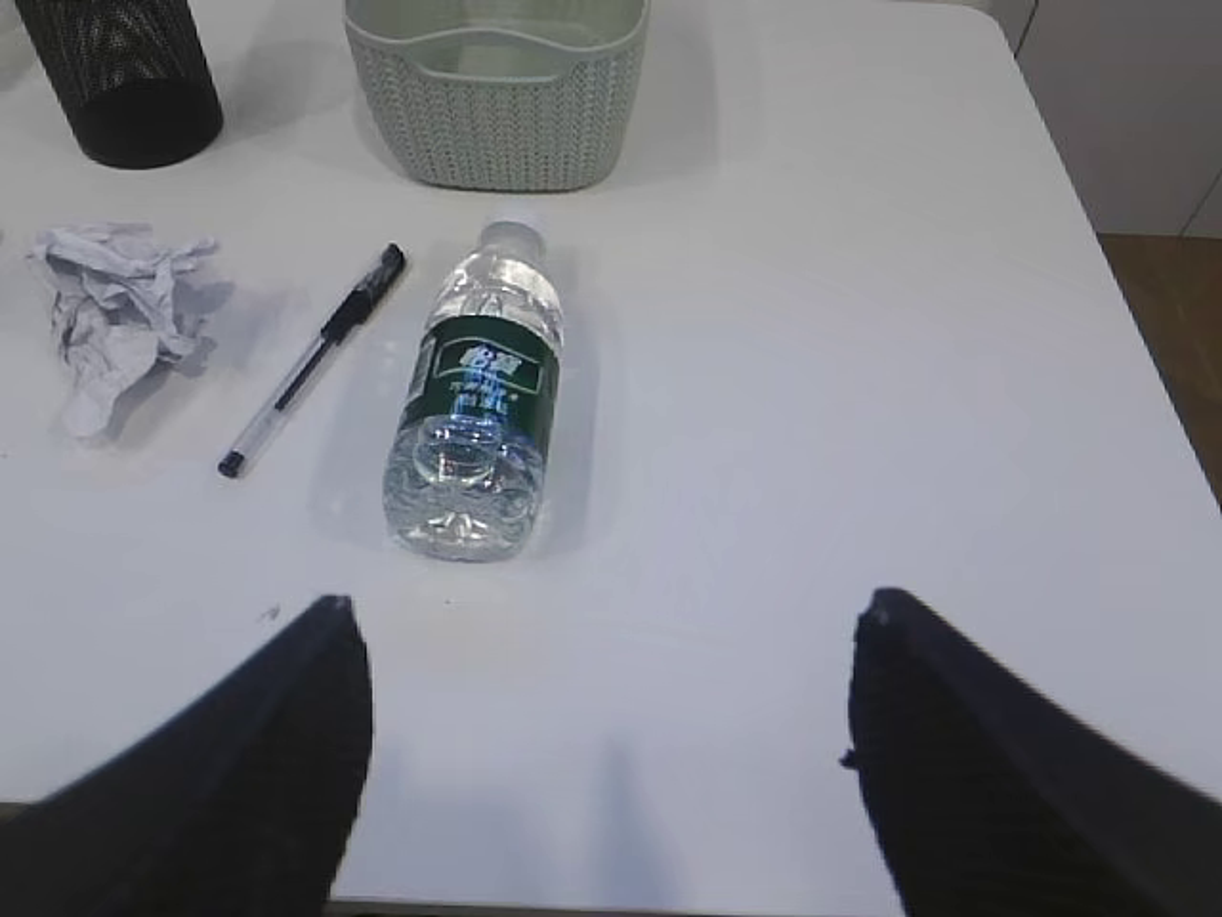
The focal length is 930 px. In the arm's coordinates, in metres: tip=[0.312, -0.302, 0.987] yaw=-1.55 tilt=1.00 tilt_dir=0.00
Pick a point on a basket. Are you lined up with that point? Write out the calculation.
Basket: at (493, 94)
Going straight down, the gripper lands at: (570, 873)
Error right in the picture ≈ -0.042 m
Error up in the picture ≈ 0.340 m
Picture right, in the arm's axes = (cos(yaw), sin(yaw)) = (cos(-1.55), sin(-1.55)) = (0.021, -1.000)
Picture up, in the arm's axes = (-sin(yaw), cos(yaw)) = (1.000, 0.021)
Move = error right * picture right + error up * picture up = -0.042 * (0.021, -1.000) + 0.340 * (1.000, 0.021) = (0.339, 0.049) m
Target = tip + move = (0.312, -0.302) + (0.339, 0.049) = (0.651, -0.253) m
Distance to move = sqrt(0.339^2 + 0.049^2) = 0.343 m
Lined up (within 0.02 m)? 0.343 >= 0.02, so no
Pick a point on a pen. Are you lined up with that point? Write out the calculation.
Pen: at (371, 287)
Going straight down, the gripper lands at: (570, 873)
Error right in the picture ≈ -0.101 m
Error up in the picture ≈ 0.263 m
Picture right, in the arm's axes = (cos(yaw), sin(yaw)) = (cos(-1.55), sin(-1.55)) = (0.021, -1.000)
Picture up, in the arm's axes = (-sin(yaw), cos(yaw)) = (1.000, 0.021)
Move = error right * picture right + error up * picture up = -0.101 * (0.021, -1.000) + 0.263 * (1.000, 0.021) = (0.261, 0.107) m
Target = tip + move = (0.312, -0.302) + (0.261, 0.107) = (0.573, -0.195) m
Distance to move = sqrt(0.261^2 + 0.107^2) = 0.282 m
Lined up (within 0.02 m)? 0.282 >= 0.02, so no
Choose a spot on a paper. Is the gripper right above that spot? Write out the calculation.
Paper: at (117, 323)
Going straight down, the gripper lands at: (570, 873)
Error right in the picture ≈ -0.199 m
Error up in the picture ≈ 0.217 m
Picture right, in the arm's axes = (cos(yaw), sin(yaw)) = (cos(-1.55), sin(-1.55)) = (0.021, -1.000)
Picture up, in the arm's axes = (-sin(yaw), cos(yaw)) = (1.000, 0.021)
Move = error right * picture right + error up * picture up = -0.199 * (0.021, -1.000) + 0.217 * (1.000, 0.021) = (0.213, 0.204) m
Target = tip + move = (0.312, -0.302) + (0.213, 0.204) = (0.525, -0.098) m
Distance to move = sqrt(0.213^2 + 0.204^2) = 0.295 m
Lined up (within 0.02 m)? 0.295 >= 0.02, so no
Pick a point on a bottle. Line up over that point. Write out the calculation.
Bottle: at (468, 453)
Going straight down, the gripper lands at: (570, 873)
Error right in the picture ≈ -0.039 m
Error up in the picture ≈ 0.132 m
Picture right, in the arm's axes = (cos(yaw), sin(yaw)) = (cos(-1.55), sin(-1.55)) = (0.021, -1.000)
Picture up, in the arm's axes = (-sin(yaw), cos(yaw)) = (1.000, 0.021)
Move = error right * picture right + error up * picture up = -0.039 * (0.021, -1.000) + 0.132 * (1.000, 0.021) = (0.131, 0.042) m
Target = tip + move = (0.312, -0.302) + (0.131, 0.042) = (0.443, -0.260) m
Distance to move = sqrt(0.131^2 + 0.042^2) = 0.138 m
Lined up already (within 0.02 m)? 0.138 >= 0.02, so no
